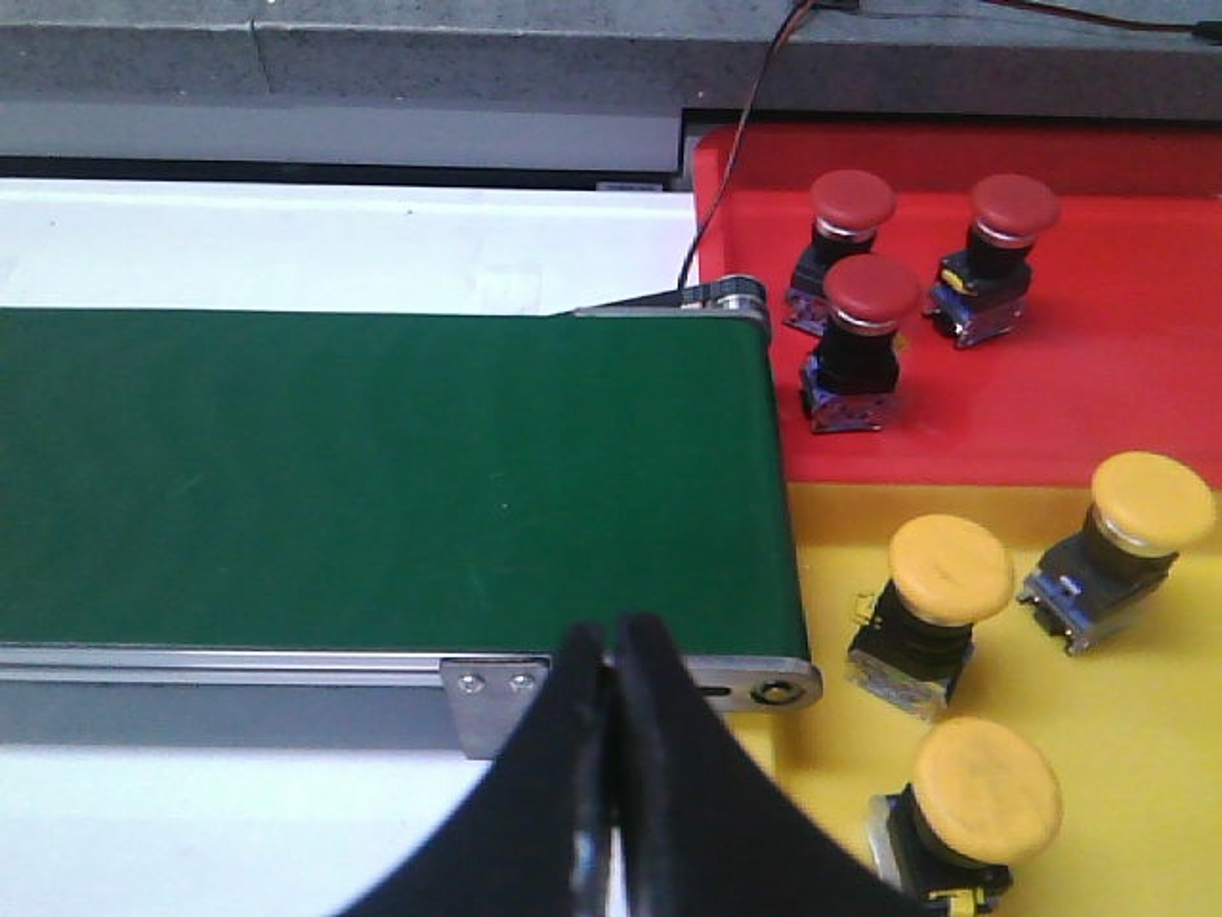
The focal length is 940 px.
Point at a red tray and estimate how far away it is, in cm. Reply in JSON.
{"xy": [1110, 367], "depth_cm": 45.4}
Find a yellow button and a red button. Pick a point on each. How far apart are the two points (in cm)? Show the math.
Yellow button: pixel (986, 791), depth: about 24.6 cm
Red button: pixel (854, 199), depth: about 41.5 cm
Gap in the image plane: about 19.6 cm
Depth gap = 41.5 - 24.6 = 16.9 cm
Total distance = sqrt(gap in the image plane^2 + depth gap^2) = sqrt(19.6^2 + 16.9^2) = 25.9 cm
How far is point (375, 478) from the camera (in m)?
0.32
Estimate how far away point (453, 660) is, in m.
0.28
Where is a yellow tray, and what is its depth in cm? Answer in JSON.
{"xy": [1127, 715], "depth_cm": 34.0}
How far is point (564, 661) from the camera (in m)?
0.10
